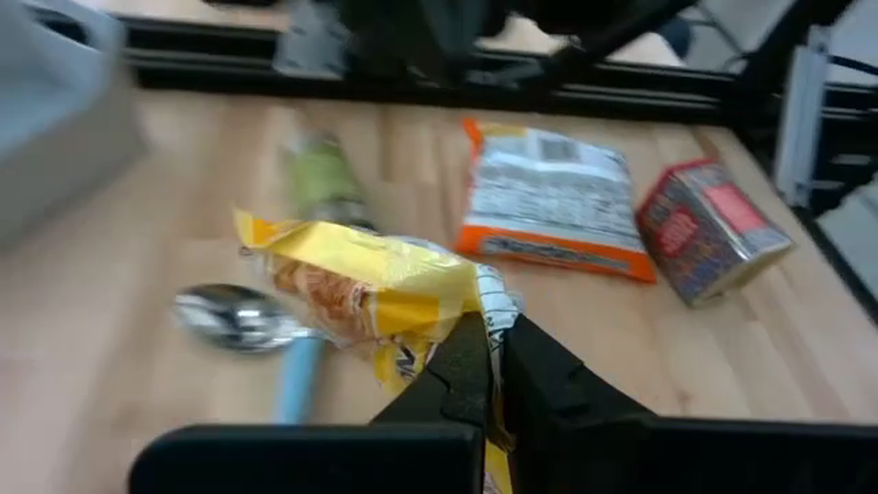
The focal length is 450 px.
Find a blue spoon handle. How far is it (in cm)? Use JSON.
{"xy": [299, 369], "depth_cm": 23.3}
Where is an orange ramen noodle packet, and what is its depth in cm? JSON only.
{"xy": [550, 214], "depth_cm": 30.3}
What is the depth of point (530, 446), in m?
0.067
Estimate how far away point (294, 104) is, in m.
0.373
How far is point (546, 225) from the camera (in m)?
0.299
